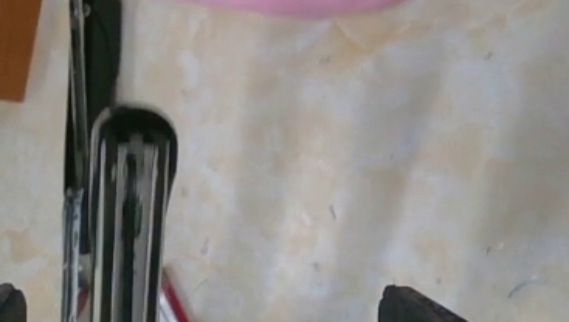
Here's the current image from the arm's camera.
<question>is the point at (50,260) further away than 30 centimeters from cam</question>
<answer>Yes.</answer>
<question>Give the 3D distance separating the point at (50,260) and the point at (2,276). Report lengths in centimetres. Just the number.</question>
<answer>6.3</answer>
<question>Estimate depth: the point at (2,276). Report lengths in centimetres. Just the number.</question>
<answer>52.3</answer>
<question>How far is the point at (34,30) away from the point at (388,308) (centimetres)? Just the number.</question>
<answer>44.1</answer>
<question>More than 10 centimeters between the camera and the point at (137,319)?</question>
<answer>Yes.</answer>
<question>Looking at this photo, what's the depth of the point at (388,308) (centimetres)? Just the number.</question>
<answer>14.6</answer>
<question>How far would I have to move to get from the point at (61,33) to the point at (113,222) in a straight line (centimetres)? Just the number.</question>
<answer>31.7</answer>
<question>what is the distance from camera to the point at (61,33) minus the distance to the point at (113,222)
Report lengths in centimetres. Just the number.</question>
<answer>27.4</answer>
